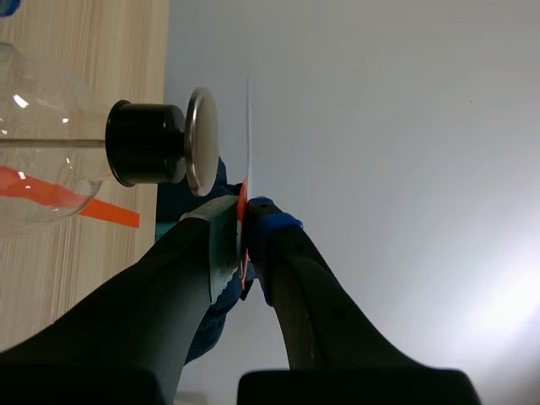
Give the 3D distance separating the cap at <202, 140> and the white disc at <248, 126>.
Answer:
83.1 cm
Is it the case that point <243, 357> lies farther from the camera than the white disc at <248, 126>? Answer yes or no.
Answer:
Yes
In this picture, how far from the camera is point <415, 189>?
Answer:
106.0 cm
Could you estimate how far the cap at <202, 140> is from the camera?
Answer:
14.2 cm
What depth does the camera see point <463, 187> at?
Answer:
105.4 cm
